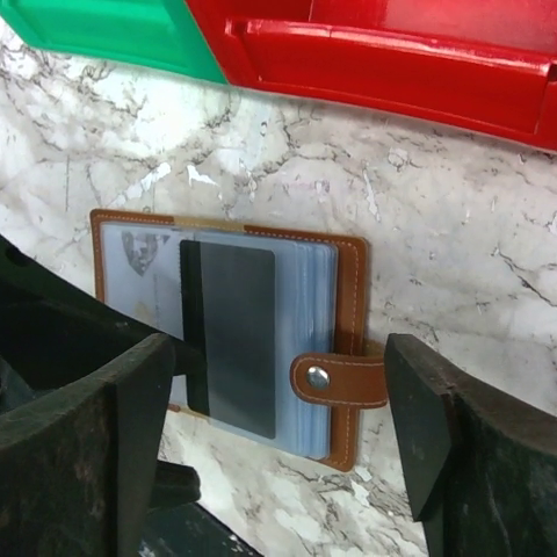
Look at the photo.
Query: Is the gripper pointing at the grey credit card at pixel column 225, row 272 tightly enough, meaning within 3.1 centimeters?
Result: no
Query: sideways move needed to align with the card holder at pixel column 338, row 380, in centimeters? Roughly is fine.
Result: Something like 2 centimeters to the right.
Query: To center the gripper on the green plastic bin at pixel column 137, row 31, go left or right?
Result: Left, no doubt.
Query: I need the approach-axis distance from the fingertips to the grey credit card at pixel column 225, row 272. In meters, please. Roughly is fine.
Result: 0.06 meters.
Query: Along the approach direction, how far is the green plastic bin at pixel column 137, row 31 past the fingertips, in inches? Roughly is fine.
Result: About 4 inches.
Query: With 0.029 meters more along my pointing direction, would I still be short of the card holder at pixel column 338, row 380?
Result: no
